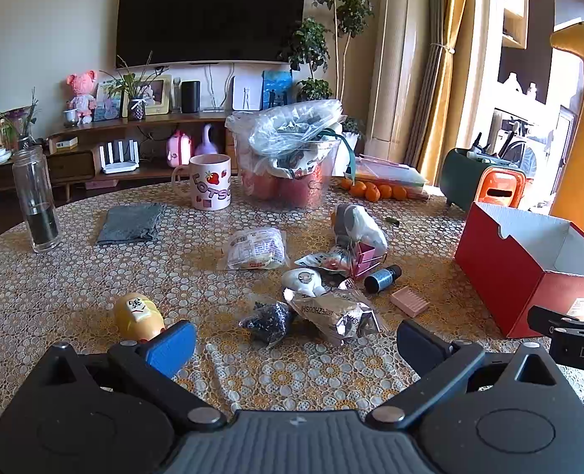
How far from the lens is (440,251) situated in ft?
1.72

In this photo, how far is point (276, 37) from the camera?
1.70m

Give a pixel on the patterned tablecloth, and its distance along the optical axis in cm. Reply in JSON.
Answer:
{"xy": [70, 270], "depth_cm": 39.0}

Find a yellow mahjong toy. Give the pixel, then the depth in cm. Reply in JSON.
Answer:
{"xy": [139, 316], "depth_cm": 27.5}

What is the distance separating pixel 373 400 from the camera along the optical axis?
26.1cm

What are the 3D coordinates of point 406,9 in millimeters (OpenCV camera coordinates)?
(677, -1373, 1424)

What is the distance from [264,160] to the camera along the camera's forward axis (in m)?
0.58

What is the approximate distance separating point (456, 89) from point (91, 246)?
1950 millimetres

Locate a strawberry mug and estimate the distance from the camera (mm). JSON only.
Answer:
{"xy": [210, 183], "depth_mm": 566}

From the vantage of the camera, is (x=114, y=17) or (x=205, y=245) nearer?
(x=205, y=245)

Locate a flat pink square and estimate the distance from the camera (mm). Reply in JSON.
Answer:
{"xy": [410, 301], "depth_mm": 393}

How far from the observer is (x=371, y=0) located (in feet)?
5.10

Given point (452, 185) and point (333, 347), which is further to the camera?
point (452, 185)

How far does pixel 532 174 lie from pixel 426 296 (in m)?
2.28

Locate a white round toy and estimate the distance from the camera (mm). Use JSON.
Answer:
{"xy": [302, 281], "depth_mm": 382}

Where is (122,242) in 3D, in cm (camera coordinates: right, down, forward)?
(-28.3, 0.8, 46.9)

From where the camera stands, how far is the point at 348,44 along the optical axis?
1.73 m

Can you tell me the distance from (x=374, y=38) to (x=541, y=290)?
6.529 ft

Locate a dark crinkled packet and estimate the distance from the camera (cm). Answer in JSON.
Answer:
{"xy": [269, 321], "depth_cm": 31.2}

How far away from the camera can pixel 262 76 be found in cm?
192.6

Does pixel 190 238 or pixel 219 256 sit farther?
pixel 190 238

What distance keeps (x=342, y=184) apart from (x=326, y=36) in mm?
1498

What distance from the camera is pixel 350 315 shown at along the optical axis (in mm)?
307
